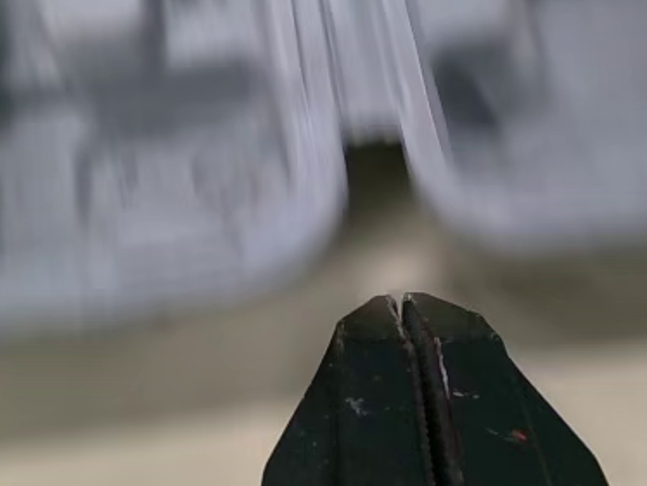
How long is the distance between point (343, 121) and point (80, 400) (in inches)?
2.14

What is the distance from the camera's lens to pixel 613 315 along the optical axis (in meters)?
0.101

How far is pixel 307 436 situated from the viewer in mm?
66

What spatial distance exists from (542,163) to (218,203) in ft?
0.162

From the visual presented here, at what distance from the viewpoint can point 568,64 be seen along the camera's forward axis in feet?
0.353

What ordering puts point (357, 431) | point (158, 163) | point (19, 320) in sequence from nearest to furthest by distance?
point (357, 431) < point (19, 320) < point (158, 163)

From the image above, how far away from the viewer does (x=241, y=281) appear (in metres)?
0.081

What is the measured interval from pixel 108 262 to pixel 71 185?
2.6 cm

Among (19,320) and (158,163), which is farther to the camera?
(158,163)

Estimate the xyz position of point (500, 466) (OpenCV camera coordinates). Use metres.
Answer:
(0.016, 0.020, 0.060)

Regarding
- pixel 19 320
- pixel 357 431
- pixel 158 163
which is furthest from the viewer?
pixel 158 163

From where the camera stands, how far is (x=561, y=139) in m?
0.103

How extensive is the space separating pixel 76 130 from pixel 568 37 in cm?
8.1

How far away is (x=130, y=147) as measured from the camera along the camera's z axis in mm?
109

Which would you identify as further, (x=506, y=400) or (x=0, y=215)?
(x=0, y=215)

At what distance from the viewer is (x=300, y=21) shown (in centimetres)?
9.8

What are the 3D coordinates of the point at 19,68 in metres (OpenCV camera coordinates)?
(-0.049, -0.028, 0.111)

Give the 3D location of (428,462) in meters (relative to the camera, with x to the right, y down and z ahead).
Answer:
(0.010, 0.020, 0.062)

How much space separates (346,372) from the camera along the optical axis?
0.238ft

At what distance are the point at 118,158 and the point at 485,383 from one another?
69mm

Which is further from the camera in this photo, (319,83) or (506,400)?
(319,83)

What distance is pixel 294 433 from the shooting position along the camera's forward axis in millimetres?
67
